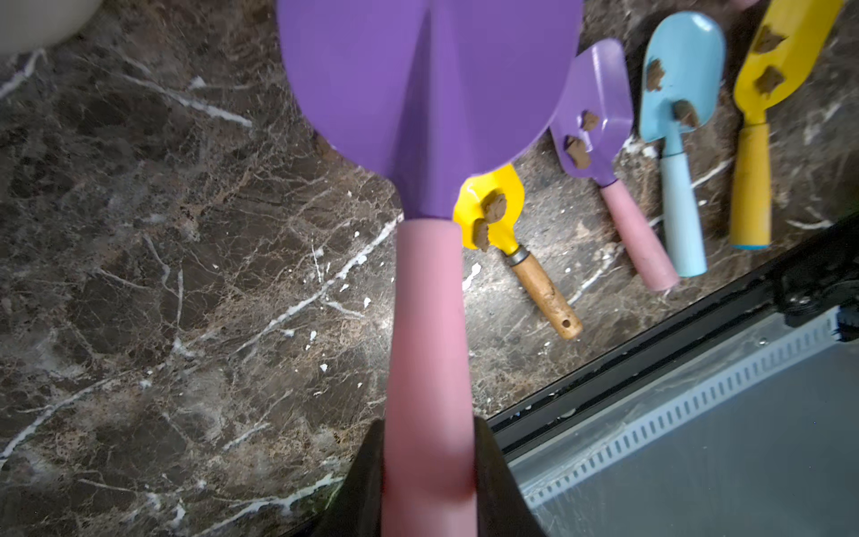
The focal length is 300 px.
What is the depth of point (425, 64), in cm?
7.3
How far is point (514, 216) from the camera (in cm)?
25.8
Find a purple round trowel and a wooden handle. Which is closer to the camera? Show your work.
Purple round trowel: at (427, 84), depth ≈ 7.3 cm
Wooden handle: at (535, 280), depth ≈ 25.7 cm
Compare the depths: 7.3 < 25.7
Closer to the camera: purple round trowel
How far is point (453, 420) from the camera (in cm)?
6.7
